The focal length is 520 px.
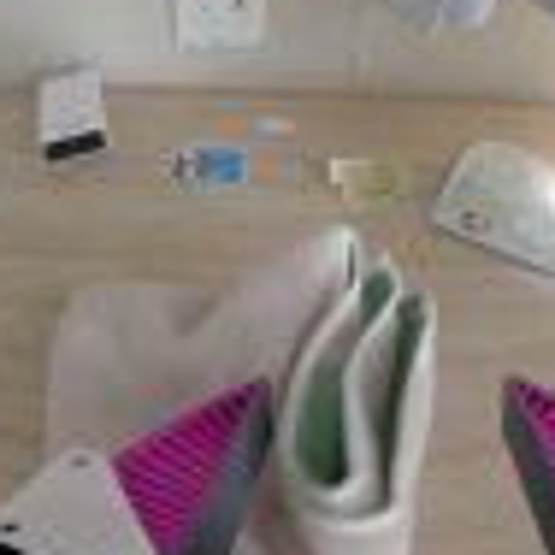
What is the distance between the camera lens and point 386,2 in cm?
29.2

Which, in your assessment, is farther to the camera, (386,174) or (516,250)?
(386,174)

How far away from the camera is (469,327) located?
1.075 feet

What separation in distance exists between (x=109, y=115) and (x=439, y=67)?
339mm

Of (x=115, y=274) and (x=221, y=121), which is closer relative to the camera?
(x=115, y=274)

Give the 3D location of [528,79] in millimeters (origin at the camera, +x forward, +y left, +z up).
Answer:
(489, -272, 215)

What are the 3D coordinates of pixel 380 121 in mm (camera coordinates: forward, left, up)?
(472, -97, 149)

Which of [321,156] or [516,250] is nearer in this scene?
[516,250]

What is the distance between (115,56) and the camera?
47.7 cm

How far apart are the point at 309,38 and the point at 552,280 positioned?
31.6 centimetres

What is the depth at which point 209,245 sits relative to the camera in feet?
1.22

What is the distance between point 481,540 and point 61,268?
1.042 feet

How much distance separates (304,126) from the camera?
46.3 centimetres

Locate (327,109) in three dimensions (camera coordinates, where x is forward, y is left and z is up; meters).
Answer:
(0.483, -0.046, 0.163)

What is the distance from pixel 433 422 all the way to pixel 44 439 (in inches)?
9.06

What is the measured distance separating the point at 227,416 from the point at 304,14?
1.357ft

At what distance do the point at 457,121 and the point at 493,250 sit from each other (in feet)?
0.59

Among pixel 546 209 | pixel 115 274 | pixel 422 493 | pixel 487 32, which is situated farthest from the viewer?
pixel 487 32

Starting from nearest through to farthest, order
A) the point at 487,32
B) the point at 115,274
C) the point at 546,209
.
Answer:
the point at 115,274
the point at 546,209
the point at 487,32

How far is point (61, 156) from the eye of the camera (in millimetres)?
423

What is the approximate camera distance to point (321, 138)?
45.1 cm

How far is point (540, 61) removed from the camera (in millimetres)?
471

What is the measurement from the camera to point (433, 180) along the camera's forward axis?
420 mm
